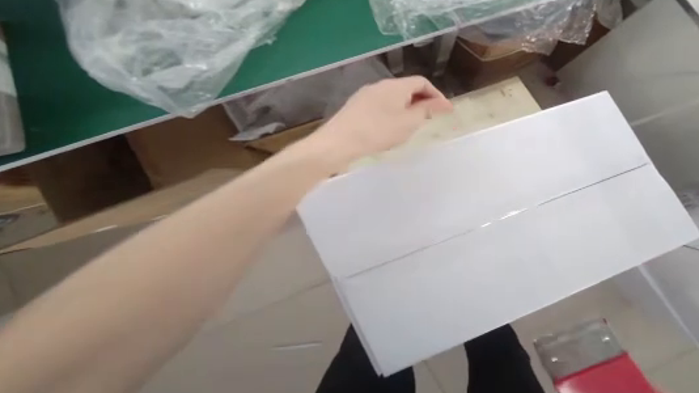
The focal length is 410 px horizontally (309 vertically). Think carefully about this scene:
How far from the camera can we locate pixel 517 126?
46.0cm

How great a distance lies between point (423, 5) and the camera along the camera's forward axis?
1.694 ft

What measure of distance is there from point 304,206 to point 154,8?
0.41 metres

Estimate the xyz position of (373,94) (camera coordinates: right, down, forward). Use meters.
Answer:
(0.017, -0.113, 0.344)

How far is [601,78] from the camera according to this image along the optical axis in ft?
2.82

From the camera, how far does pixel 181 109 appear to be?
0.59 meters

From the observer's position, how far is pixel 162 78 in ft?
1.86

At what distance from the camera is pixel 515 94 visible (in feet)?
2.95

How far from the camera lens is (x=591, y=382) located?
0.33 meters

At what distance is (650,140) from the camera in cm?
81.8

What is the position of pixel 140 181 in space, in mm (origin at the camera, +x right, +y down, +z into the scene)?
(-395, -56, 993)

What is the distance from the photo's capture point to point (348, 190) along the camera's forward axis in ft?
1.59

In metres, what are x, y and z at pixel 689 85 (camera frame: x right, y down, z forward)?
(0.648, -0.268, 0.620)

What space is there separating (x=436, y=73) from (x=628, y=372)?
1.04 metres
